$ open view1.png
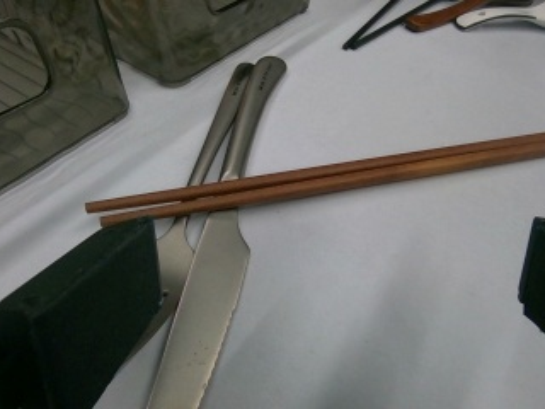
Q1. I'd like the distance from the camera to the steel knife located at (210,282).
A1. 14.5 cm

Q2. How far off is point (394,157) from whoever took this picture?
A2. 18.2 cm

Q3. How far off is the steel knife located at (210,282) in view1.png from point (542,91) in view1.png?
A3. 26.0 cm

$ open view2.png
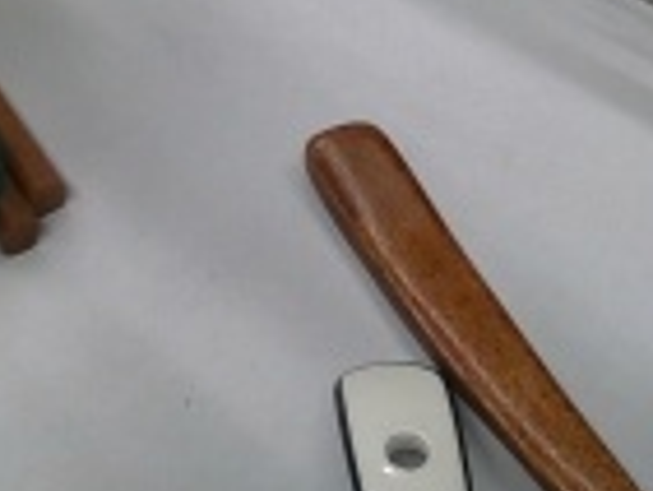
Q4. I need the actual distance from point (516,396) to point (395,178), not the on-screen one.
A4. 4.5 cm

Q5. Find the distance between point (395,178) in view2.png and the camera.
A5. 17.7 cm

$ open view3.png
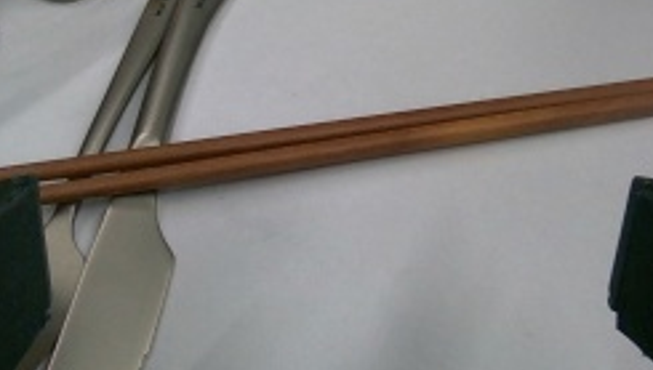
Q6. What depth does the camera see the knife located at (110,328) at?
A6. 13.3 cm

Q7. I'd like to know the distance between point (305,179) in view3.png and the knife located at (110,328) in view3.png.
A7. 7.0 cm

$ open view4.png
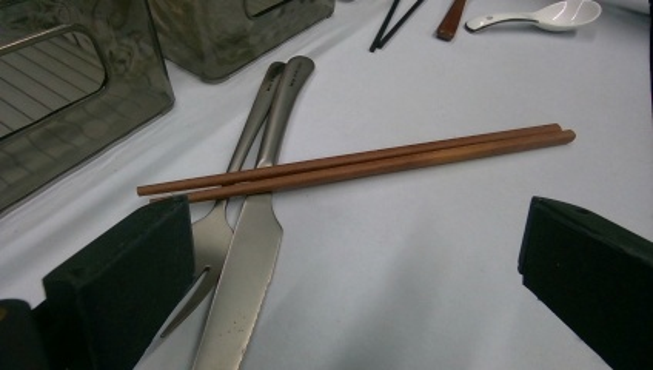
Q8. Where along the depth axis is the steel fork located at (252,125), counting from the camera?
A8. 18.9 cm

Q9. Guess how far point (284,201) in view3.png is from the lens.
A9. 16.8 cm

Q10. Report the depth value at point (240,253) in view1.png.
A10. 15.4 cm

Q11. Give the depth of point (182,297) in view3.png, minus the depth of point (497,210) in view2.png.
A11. -3.7 cm

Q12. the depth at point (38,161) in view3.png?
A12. 16.1 cm

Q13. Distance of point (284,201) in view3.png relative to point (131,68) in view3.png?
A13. 6.8 cm

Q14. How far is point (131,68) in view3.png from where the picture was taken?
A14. 18.3 cm

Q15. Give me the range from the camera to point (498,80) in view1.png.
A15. 24.7 cm

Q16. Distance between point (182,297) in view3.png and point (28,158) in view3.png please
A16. 6.4 cm

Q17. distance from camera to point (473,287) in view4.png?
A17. 14.8 cm

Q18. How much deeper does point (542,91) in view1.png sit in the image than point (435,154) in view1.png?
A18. 5.8 cm

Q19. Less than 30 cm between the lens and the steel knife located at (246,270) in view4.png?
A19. Yes

